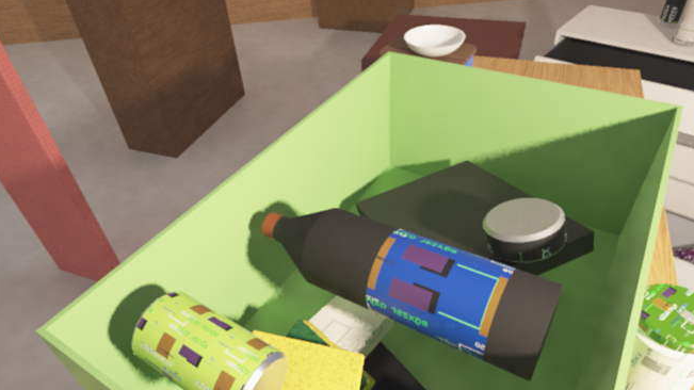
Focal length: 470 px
From the lens, the sponge @ <316, 388> is about 42.0 centimetres away.
The distance from the camera to the bowl @ <434, 39> is 91.0 centimetres.
Of the can @ <210, 357> and the bottle @ <423, 285>, the one sitting further away is the bottle.
Seen from the camera, the spot at pixel <276, 145> lies further off than the spot at pixel <365, 378> by about 9.9 centimetres.
The spot at pixel <670, 272> has a depth from the camera of 66.4 centimetres.
The spot at pixel <421, 364> appears at a camera distance of 57.0 centimetres.
